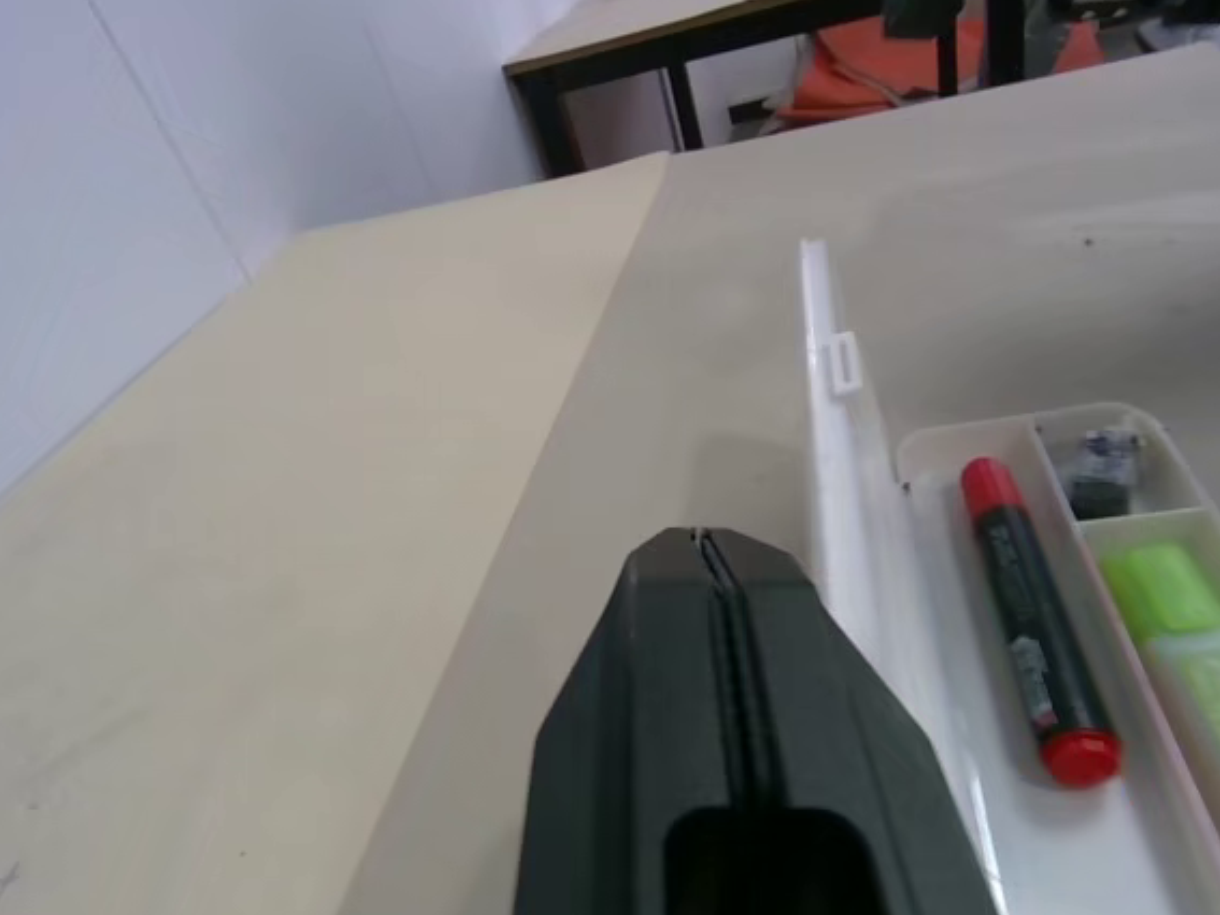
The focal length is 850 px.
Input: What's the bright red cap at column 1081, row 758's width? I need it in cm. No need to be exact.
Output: Approx. 2 centimeters.
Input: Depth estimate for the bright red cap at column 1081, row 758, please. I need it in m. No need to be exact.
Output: Approx. 0.21 meters.
